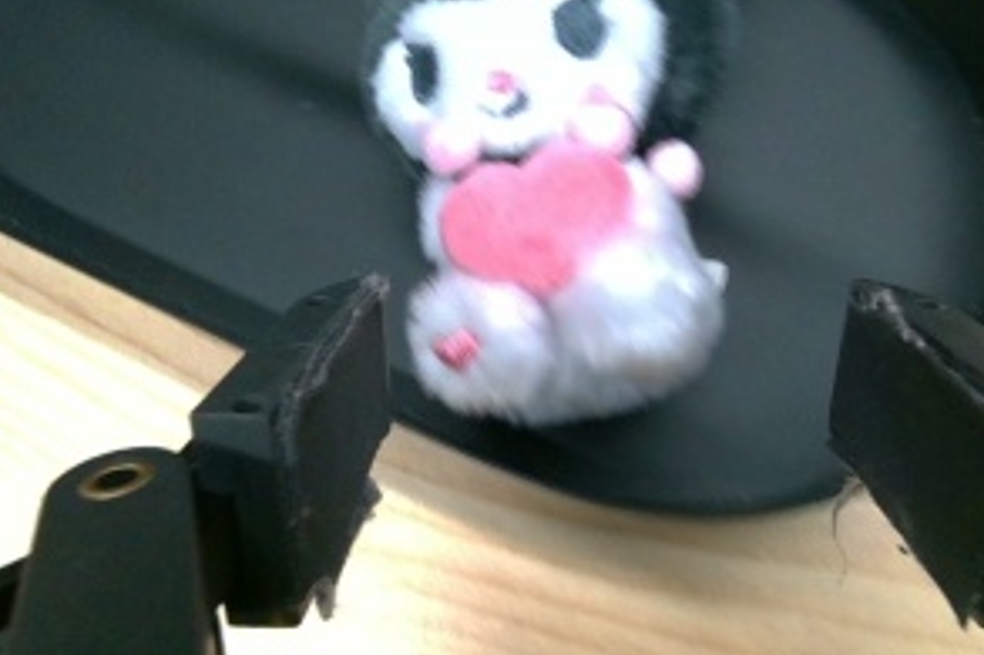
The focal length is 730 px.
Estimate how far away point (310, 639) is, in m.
0.150
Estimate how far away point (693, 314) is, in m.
0.104
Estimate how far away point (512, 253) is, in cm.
11.9
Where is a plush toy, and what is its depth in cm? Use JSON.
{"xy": [552, 25], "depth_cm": 13.2}
